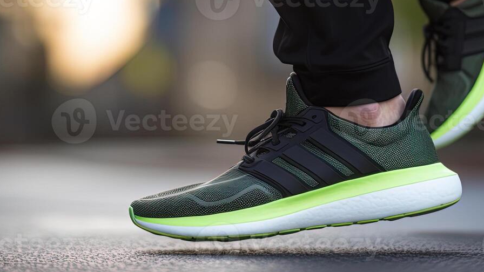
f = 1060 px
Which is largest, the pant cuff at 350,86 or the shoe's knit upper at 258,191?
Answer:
shoe's knit upper
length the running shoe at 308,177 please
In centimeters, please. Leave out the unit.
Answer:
28.0
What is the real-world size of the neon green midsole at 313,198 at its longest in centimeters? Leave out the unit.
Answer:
28.4
